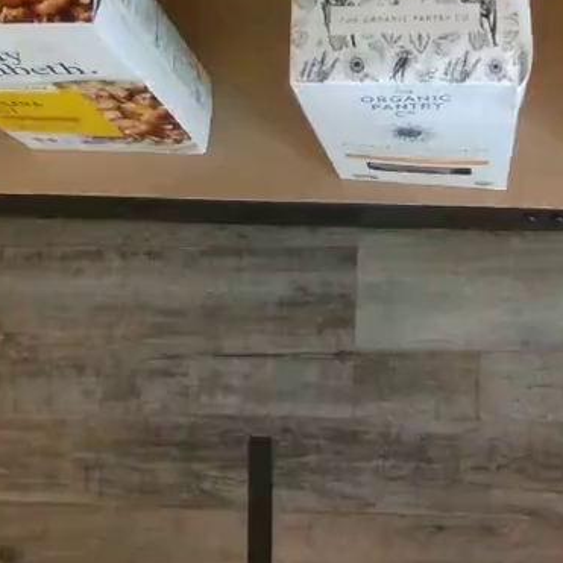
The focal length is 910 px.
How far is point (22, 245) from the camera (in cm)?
74.2
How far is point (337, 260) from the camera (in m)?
0.723
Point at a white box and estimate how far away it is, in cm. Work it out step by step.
Pixel: (413, 61)
Endpoints: (291, 73), (526, 82)
Size in the image = √((526 - 291)² + (82 - 73)²) = 235 px
Physical size ≈ 12.1 cm
Depth = focal length × physical size / size in the image = 910 × 12.1 / 235 = 46.9 cm
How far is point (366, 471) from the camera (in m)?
0.701
